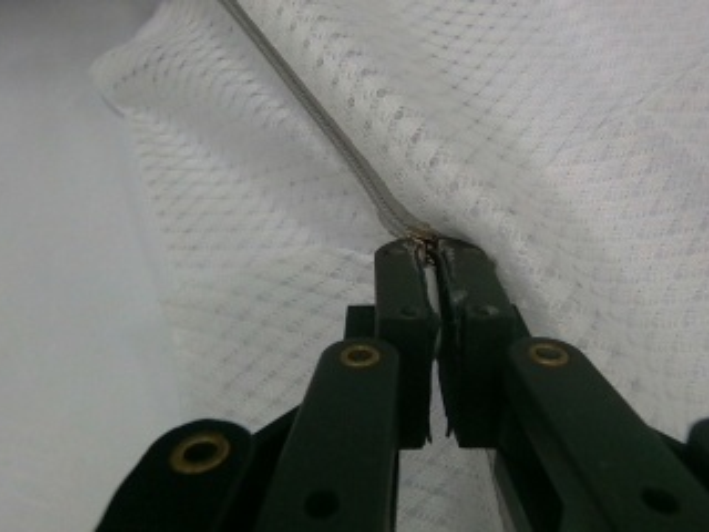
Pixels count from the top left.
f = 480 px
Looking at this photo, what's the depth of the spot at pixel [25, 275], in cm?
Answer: Depth: 18.5 centimeters.
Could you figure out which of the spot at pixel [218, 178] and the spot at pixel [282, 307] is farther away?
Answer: The spot at pixel [218, 178], I'd say.
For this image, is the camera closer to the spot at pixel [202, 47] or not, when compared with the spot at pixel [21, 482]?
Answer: no
